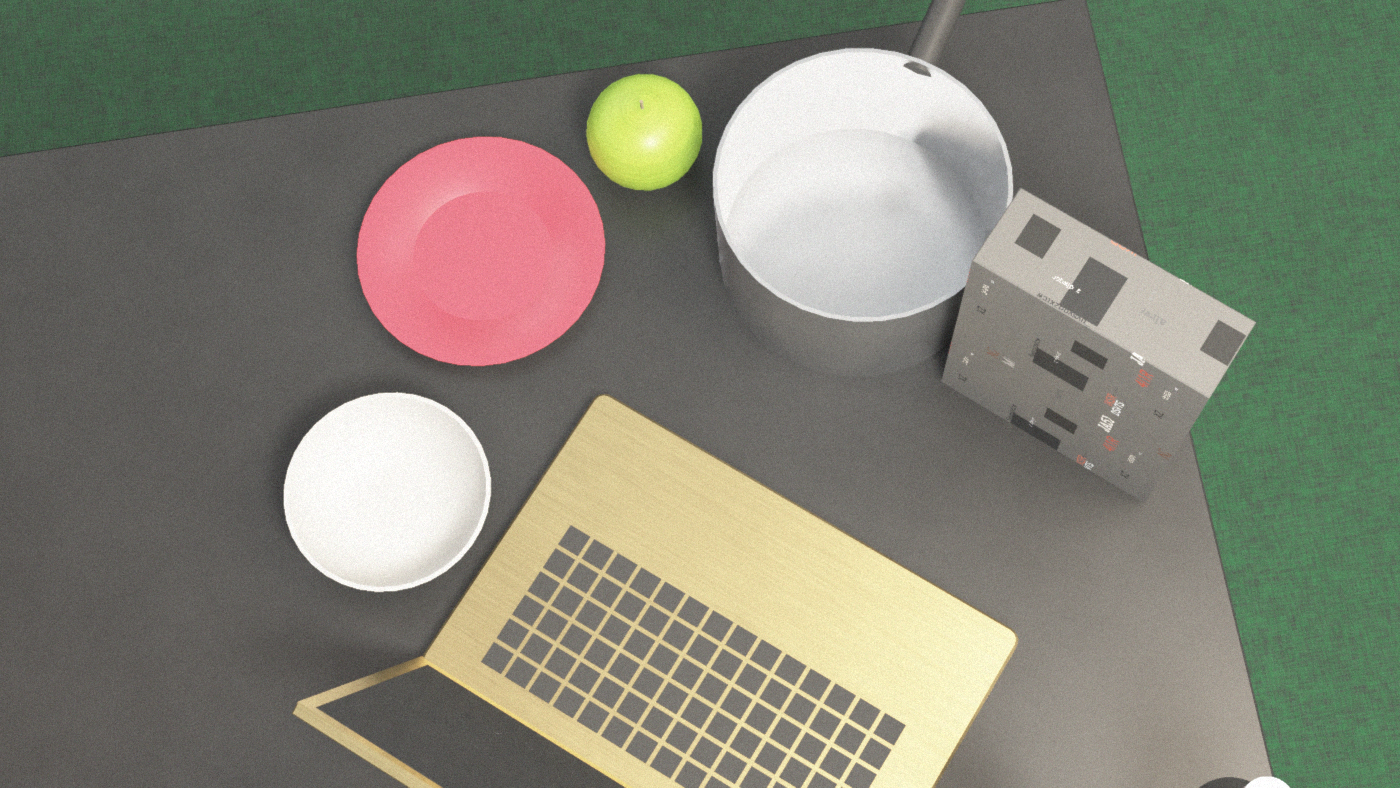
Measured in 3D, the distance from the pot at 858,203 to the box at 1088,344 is 0.3 metres.
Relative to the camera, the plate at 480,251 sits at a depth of 1.6 metres.
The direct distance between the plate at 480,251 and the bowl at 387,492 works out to 0.2 metres.
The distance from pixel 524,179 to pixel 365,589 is 0.3 metres.
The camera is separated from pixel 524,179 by 1.6 metres.
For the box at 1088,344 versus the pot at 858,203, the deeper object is the pot.
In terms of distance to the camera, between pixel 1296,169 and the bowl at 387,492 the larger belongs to pixel 1296,169.
